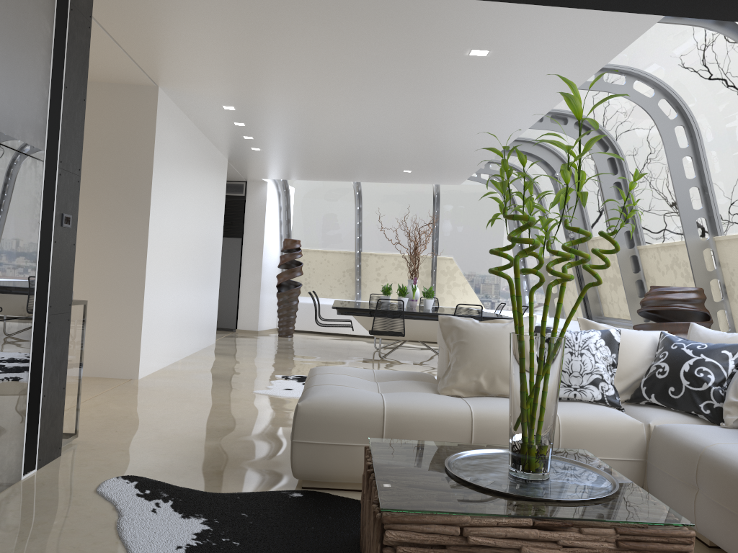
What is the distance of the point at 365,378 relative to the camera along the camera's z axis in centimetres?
422

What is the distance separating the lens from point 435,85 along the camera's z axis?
5.72 m

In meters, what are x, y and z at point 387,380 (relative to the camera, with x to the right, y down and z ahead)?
(0.12, 0.69, 4.21)

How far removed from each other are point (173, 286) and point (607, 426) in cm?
537

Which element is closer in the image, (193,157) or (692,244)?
(692,244)

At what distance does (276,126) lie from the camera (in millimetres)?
7662

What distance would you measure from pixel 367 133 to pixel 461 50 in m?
2.98

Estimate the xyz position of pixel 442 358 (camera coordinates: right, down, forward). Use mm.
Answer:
(506, 571, 4419)

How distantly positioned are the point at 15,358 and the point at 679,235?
6.16m

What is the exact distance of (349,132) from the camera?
775 centimetres

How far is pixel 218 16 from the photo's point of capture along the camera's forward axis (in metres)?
4.51

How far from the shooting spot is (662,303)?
5.19 m

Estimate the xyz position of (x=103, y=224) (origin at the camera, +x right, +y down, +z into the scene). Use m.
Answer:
(-2.61, -0.51, 6.28)

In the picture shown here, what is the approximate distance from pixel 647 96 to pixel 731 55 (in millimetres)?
1269

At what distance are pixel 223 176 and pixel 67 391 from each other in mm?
6520

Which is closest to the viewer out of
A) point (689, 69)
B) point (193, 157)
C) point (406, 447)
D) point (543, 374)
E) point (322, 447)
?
point (543, 374)

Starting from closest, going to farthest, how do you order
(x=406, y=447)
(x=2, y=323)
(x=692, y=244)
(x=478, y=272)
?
(x=406, y=447)
(x=2, y=323)
(x=692, y=244)
(x=478, y=272)

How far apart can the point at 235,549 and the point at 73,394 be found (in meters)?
1.88

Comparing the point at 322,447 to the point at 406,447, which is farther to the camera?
the point at 322,447

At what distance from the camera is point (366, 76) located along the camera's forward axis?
18.4 feet

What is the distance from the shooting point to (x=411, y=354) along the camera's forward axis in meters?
10.2

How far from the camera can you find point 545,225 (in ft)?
7.53

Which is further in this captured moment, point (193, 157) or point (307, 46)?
point (193, 157)
